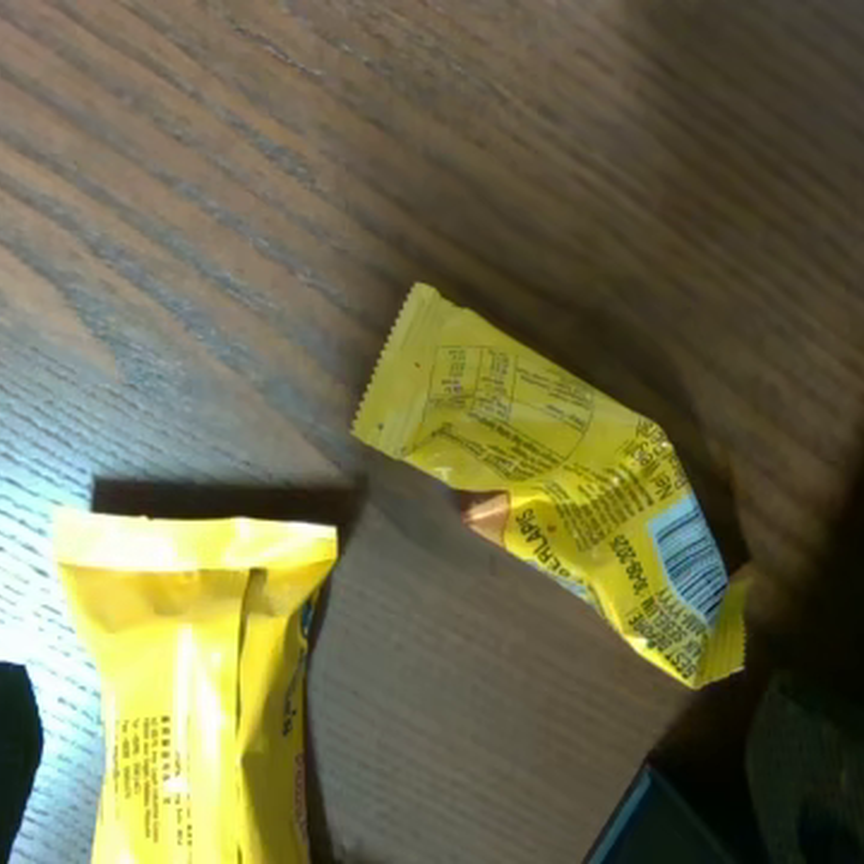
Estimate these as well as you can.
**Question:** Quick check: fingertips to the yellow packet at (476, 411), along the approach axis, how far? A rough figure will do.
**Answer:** The yellow packet at (476, 411): 0.08m.

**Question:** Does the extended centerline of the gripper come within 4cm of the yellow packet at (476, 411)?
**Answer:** Yep

